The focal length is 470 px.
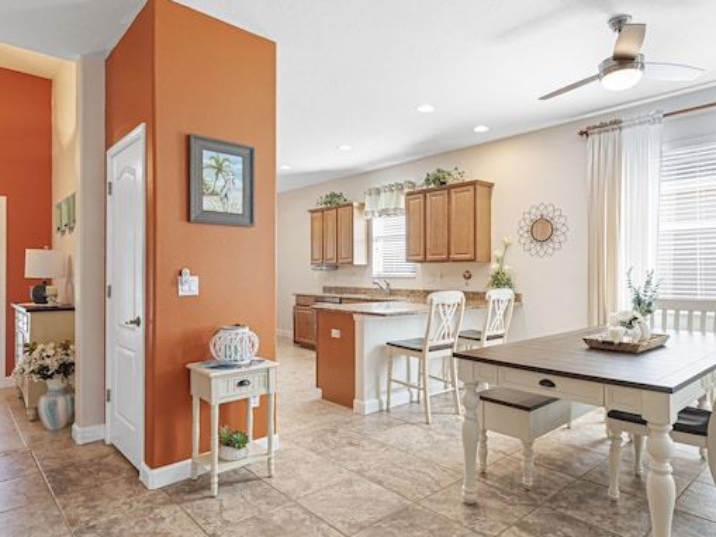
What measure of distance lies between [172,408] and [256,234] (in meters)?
1.15

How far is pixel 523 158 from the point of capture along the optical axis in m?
5.27

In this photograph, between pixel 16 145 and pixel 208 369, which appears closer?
pixel 208 369

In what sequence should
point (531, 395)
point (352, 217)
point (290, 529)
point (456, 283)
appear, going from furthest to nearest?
1. point (352, 217)
2. point (456, 283)
3. point (531, 395)
4. point (290, 529)

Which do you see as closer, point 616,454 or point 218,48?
point 616,454

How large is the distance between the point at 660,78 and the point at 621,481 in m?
2.49

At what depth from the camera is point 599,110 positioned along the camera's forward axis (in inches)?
178

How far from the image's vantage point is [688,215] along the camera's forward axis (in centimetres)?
408

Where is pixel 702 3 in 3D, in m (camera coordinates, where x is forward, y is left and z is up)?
(2.71, -2.01, 1.55)

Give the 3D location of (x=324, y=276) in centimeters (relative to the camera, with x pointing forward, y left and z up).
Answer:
(826, 58, -13)

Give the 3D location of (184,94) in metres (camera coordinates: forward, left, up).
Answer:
(2.77, 0.99, 1.00)

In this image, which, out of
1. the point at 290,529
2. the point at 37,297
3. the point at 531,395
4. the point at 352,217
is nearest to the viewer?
the point at 290,529

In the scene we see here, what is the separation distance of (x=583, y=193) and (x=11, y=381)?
20.5ft

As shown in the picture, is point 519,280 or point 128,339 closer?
point 128,339

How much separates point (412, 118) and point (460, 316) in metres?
2.15

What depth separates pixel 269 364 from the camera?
2.78 meters

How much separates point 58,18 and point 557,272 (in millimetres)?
4675

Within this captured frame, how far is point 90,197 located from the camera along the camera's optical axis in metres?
3.45

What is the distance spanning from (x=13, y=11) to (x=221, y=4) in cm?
127

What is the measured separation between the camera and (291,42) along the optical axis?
327cm

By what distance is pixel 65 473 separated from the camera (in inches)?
114

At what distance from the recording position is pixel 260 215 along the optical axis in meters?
3.09

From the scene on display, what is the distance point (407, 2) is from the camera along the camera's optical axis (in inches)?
109
